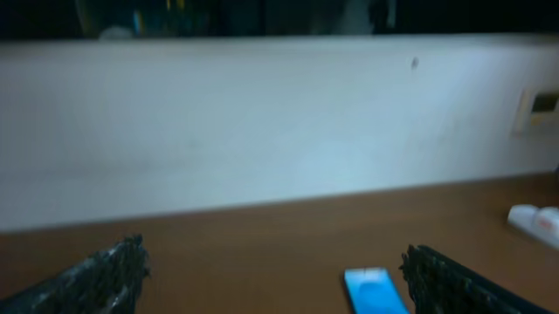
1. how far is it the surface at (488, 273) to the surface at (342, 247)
253 millimetres.
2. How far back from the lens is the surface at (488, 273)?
492 millimetres.
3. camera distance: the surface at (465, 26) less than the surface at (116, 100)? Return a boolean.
False
